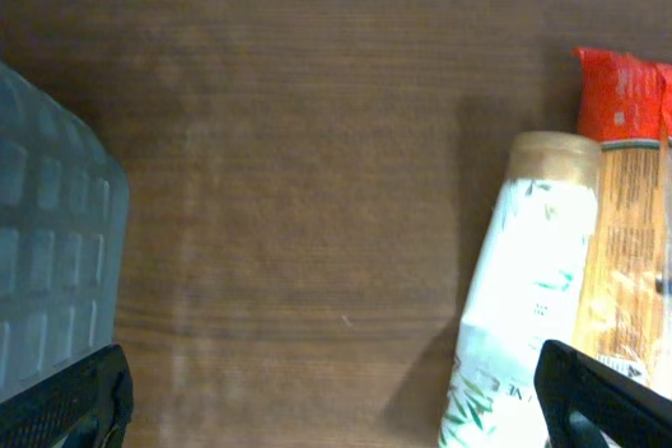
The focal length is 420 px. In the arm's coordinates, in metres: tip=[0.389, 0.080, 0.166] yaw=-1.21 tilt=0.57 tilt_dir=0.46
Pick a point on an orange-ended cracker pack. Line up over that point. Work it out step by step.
Orange-ended cracker pack: at (653, 103)
Going straight down, the gripper lands at: (351, 302)
Gap right in the picture ≈ 0.171 m
Gap up in the picture ≈ 0.115 m
Picture right, in the arm's axes = (cos(yaw), sin(yaw)) = (cos(-1.21), sin(-1.21)) = (0.353, -0.936)
Picture up, in the arm's axes = (-sin(yaw), cos(yaw)) = (0.936, 0.353)
Move = gap right × picture right + gap up × picture up = 0.171 × (0.353, -0.936) + 0.115 × (0.936, 0.353) = (0.168, -0.119) m
Goal = tip + move = (0.389, 0.080) + (0.168, -0.119) = (0.557, -0.039) m
Distance to move = √(0.168² + (-0.119)²) = 0.206 m
Lined up already (within 0.02 m)? 0.206 ≥ 0.02, so no
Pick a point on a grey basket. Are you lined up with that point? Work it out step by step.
Grey basket: at (27, 185)
Going straight down, the gripper lands at: (351, 302)
Gap right in the picture ≈ -0.131 m
Gap up in the picture ≈ 0.055 m
Picture right, in the arm's axes = (cos(yaw), sin(yaw)) = (cos(-1.21), sin(-1.21)) = (0.353, -0.936)
Picture up, in the arm's axes = (-sin(yaw), cos(yaw)) = (0.936, 0.353)
Move = gap right × picture right + gap up × picture up = -0.131 × (0.353, -0.936) + 0.055 × (0.936, 0.353) = (0.005, 0.142) m
Goal = tip + move = (0.389, 0.080) + (0.005, 0.142) = (0.394, 0.222) m
Distance to move = √(0.005² + 0.142²) = 0.142 m
Lined up (within 0.02 m)? 0.142 ≥ 0.02, so no
